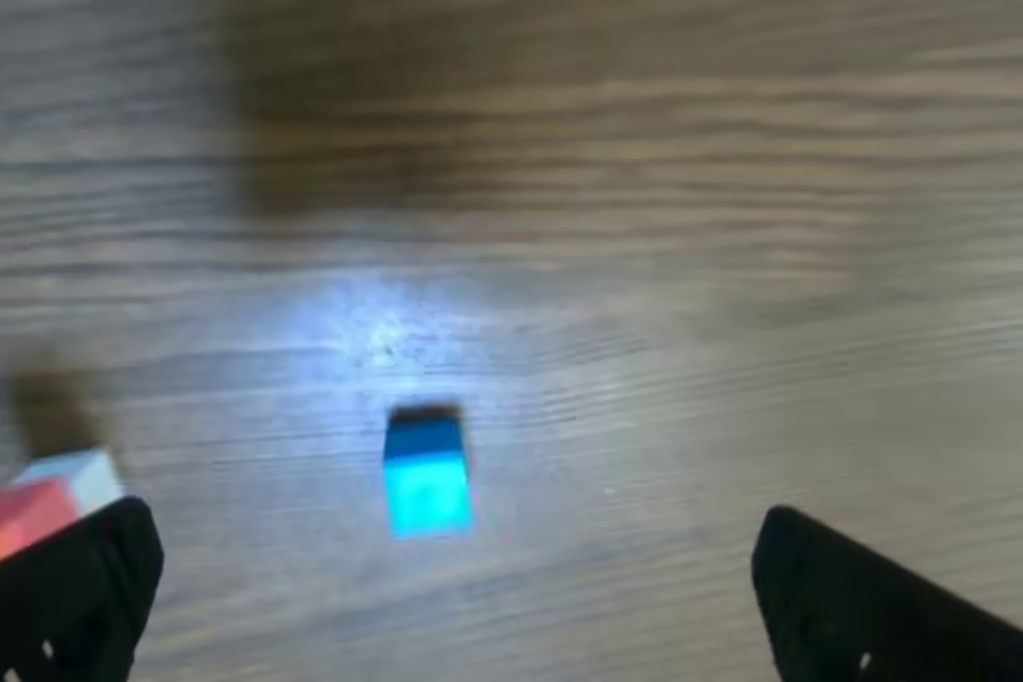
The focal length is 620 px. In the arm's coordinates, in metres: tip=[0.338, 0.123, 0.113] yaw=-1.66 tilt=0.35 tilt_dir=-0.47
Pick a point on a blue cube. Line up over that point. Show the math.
Blue cube: at (425, 472)
Going straight down, the gripper lands at: (434, 329)
Error right in the image ≈ -0.005 m
Error up in the image ≈ -0.044 m
Image right, in the arm's axes = (cos(yaw), sin(yaw)) = (cos(-1.66), sin(-1.66)) = (-0.089, -0.996)
Image up, in the arm's axes = (-sin(yaw), cos(yaw)) = (0.996, -0.089)
Move = error right × image right + error up × image up = -0.005 × (-0.089, -0.996) + (-0.044) × (0.996, -0.089) = (-0.043, 0.009) m
Target = tip + move = (0.338, 0.123) + (-0.043, 0.009) = (0.295, 0.132) m
Length of the move = √((-0.043)² + 0.009²) = 0.044 m
Lined up before moving (within 0.02 m)? 0.044 ≥ 0.02, so no
